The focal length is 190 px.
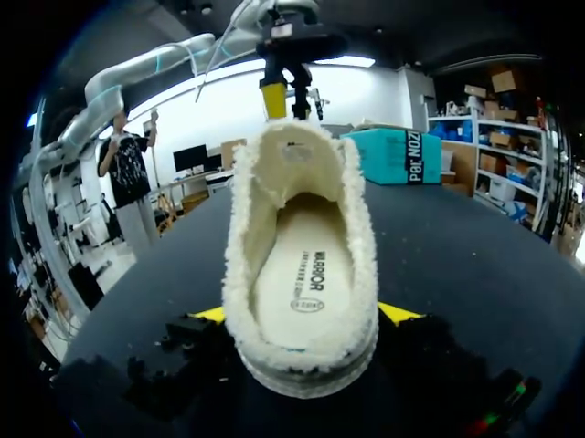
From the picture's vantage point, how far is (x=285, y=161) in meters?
0.137

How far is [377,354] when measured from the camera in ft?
0.263

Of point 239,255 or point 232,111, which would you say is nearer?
point 239,255

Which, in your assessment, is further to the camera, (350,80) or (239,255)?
(350,80)

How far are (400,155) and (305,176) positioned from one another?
385 millimetres

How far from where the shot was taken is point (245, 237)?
0.324 feet

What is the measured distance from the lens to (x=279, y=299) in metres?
0.094

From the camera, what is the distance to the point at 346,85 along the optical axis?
2747mm

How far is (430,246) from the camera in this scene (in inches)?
6.86

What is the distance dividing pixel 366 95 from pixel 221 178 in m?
3.258

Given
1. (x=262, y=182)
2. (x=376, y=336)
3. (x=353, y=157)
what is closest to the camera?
(x=376, y=336)

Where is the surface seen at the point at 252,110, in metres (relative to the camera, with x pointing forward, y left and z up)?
(2.789, 0.914, 2.167)

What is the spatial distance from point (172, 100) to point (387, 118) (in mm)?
4364

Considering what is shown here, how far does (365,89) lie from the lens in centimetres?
278.8

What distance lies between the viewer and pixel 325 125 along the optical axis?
2.930 meters

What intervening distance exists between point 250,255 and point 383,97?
4168 millimetres

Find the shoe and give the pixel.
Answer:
(302, 246)

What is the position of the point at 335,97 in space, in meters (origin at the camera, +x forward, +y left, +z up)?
(2.844, -0.558, 2.512)
